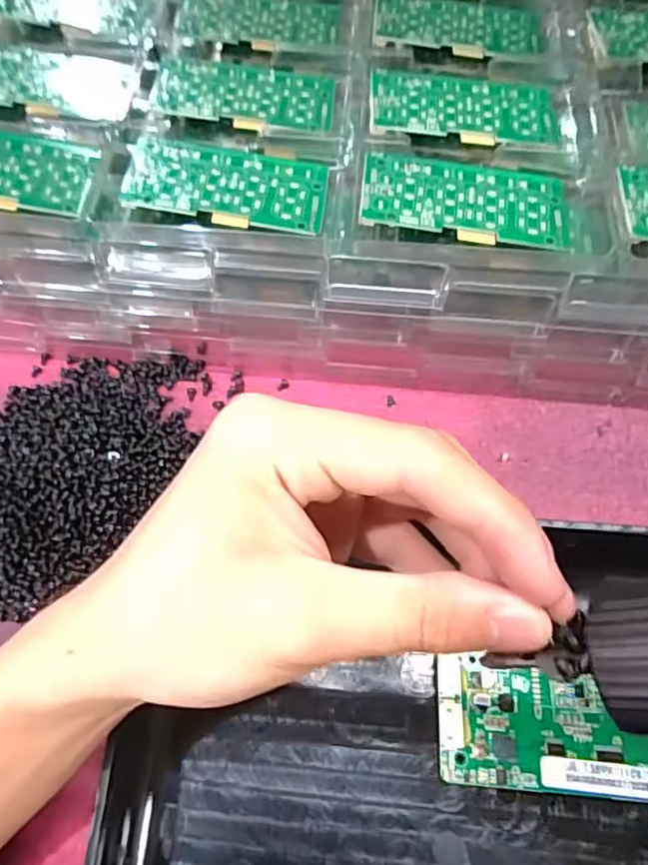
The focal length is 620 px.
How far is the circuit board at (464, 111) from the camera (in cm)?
31.7
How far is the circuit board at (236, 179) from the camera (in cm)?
29.5
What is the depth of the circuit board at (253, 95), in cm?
32.9
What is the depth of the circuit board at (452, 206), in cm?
28.8
